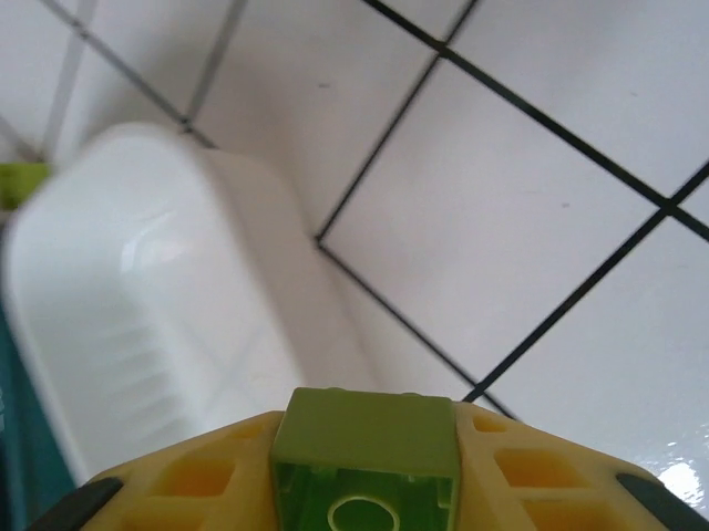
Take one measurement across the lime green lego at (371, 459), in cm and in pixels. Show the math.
Physical span ~ 3.1 cm
Endpoints: (270, 459), (459, 459)
Apparent span = 459 - 270 = 189 px
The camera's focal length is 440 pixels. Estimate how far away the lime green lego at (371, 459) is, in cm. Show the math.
Depth = focal length * physical span / apparent span = 440 * 3.1 / 189 = 7.2 cm
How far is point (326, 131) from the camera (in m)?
0.20
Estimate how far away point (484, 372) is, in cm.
18.7
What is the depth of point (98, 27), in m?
0.25
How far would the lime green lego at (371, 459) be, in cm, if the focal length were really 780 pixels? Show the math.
Depth = focal length * physical span / apparent span = 780 * 3.1 / 189 = 12.8 cm
